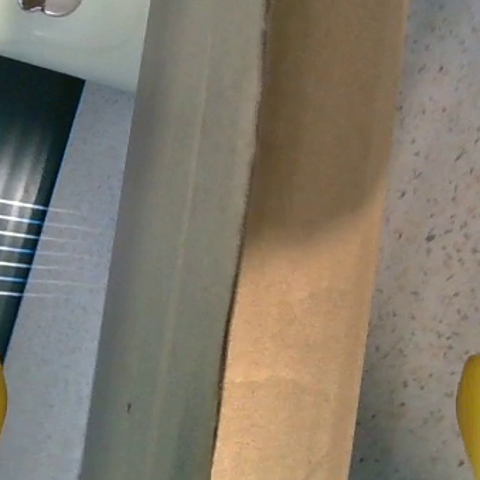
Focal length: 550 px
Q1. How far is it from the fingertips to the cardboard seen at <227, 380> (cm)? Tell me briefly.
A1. The cardboard seen at <227, 380> sits 1.2 cm from the gripper's fingertips.

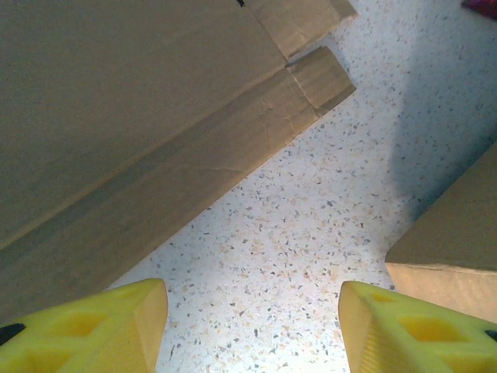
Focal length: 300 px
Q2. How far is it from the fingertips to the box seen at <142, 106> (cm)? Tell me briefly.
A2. The box seen at <142, 106> sits 13.8 cm from the gripper's fingertips.

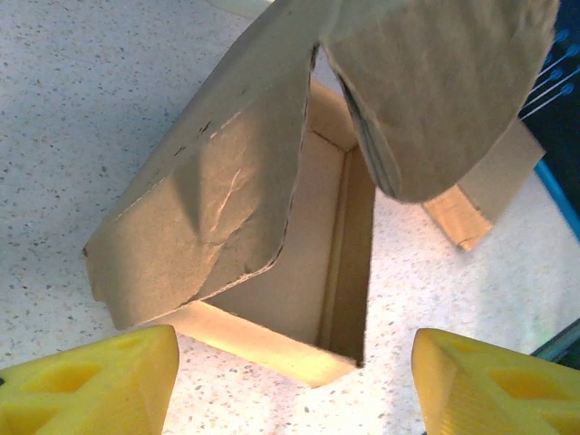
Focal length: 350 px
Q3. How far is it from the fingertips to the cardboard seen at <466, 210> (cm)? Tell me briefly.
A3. The cardboard seen at <466, 210> sits 38.7 cm from the gripper's fingertips.

